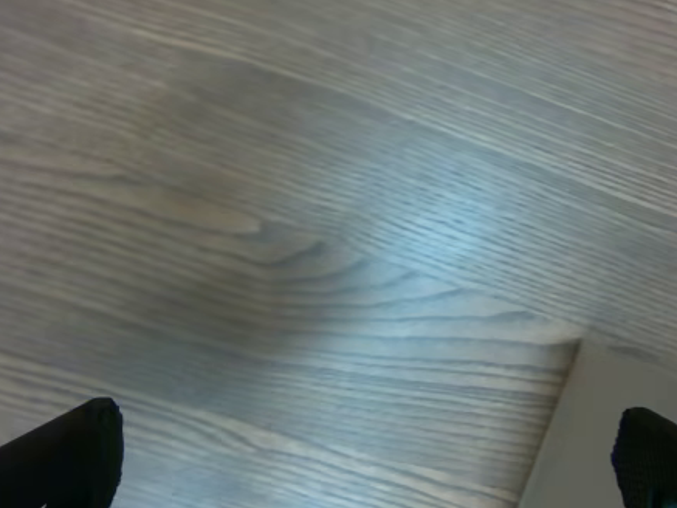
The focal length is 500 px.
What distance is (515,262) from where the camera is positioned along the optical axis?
0.320 m

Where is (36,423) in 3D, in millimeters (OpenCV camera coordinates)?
(-178, 100, 309)

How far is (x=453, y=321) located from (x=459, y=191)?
0.273 ft

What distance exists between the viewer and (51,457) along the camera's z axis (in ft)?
0.255

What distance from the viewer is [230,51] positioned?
0.301 metres

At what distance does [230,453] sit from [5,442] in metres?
0.130

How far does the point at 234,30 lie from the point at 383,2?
91mm

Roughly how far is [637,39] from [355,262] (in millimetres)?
237

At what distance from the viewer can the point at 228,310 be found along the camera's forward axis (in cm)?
31.1

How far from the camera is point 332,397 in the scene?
319 mm

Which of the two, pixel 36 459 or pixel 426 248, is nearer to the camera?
pixel 36 459

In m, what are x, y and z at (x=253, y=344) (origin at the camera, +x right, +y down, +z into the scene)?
(-0.052, 0.055, 0.314)

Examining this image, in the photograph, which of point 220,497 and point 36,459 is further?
point 220,497

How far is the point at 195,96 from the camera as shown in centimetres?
30.2

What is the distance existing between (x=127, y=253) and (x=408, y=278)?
0.169 m

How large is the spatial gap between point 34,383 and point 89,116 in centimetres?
16.0

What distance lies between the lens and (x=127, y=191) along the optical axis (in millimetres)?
303

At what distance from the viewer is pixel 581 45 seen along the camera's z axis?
31.3 centimetres

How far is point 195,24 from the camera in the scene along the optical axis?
0.980 feet

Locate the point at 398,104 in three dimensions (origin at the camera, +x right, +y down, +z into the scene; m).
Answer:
(0.038, -0.093, 0.308)

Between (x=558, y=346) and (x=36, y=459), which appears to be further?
(x=558, y=346)
